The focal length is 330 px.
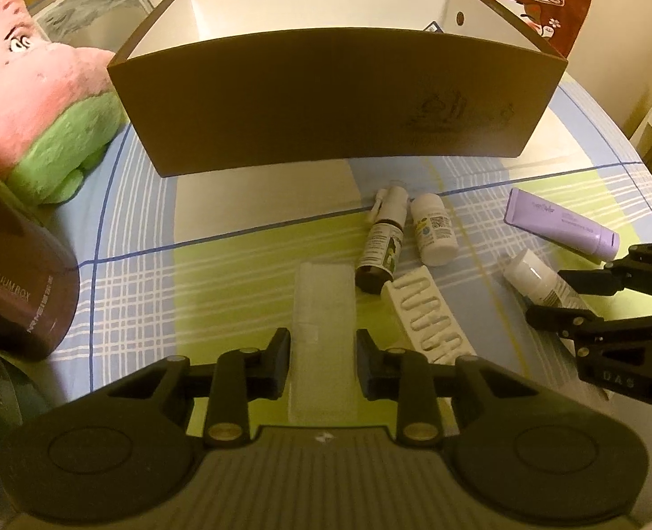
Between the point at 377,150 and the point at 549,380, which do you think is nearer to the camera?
the point at 549,380

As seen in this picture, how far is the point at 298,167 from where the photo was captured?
264 mm

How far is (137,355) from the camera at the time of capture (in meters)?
0.192

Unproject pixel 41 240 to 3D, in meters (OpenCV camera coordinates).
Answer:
(-0.201, -0.016, 0.171)

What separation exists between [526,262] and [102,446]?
24.0cm

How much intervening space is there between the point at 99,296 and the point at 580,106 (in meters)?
0.613

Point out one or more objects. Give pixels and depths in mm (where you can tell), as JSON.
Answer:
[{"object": "clear plastic case", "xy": [322, 311]}, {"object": "brown open box", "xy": [332, 101], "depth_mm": 212}, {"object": "dark vacuum canister", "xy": [24, 294]}]

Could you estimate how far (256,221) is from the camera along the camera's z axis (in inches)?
9.49

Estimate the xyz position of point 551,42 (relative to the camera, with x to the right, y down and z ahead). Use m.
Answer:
(0.348, -0.337, 0.335)

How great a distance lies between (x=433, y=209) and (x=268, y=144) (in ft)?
0.436

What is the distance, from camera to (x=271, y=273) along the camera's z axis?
0.223 meters

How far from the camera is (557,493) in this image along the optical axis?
0.036m

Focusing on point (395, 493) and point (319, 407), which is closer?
point (395, 493)

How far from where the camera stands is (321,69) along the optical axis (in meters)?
0.185

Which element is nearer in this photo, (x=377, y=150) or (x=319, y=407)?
(x=319, y=407)

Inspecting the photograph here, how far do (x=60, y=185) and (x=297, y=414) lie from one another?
28.6 cm

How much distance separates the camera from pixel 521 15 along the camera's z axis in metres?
0.321

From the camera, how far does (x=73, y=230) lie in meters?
0.234
